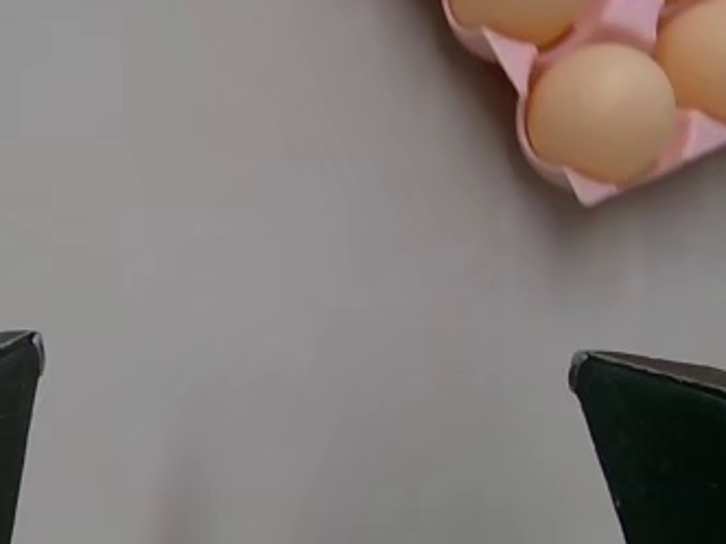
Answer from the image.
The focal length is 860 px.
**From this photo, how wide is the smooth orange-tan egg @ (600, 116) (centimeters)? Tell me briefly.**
4.0 centimetres wide.

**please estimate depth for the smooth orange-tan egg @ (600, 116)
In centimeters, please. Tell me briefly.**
It's 23.0 centimetres away.

